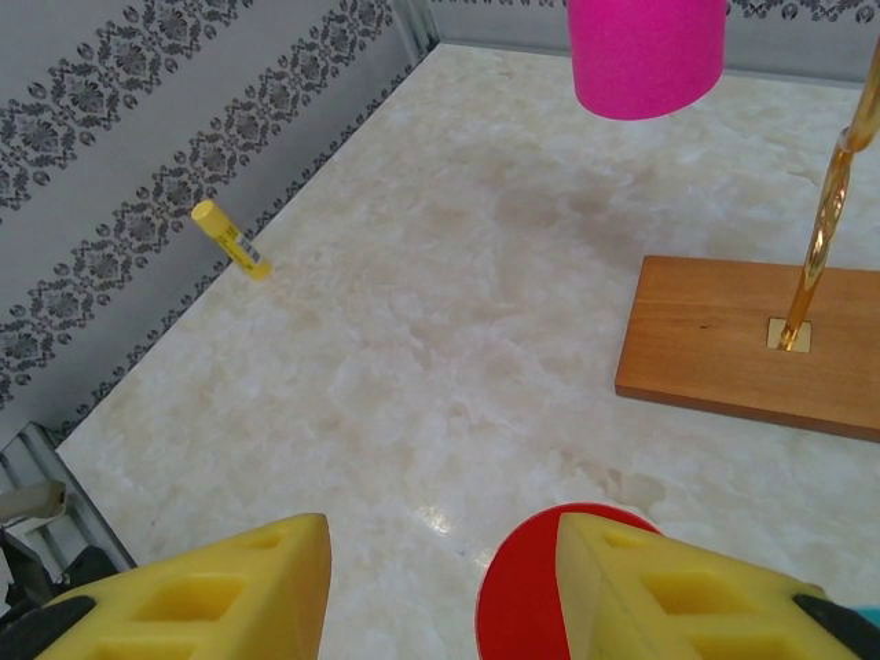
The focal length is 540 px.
Input: Please report the distance between the fingertips and the red disc at x=520, y=626. [meters]
Output: Approximately 0.133 metres.
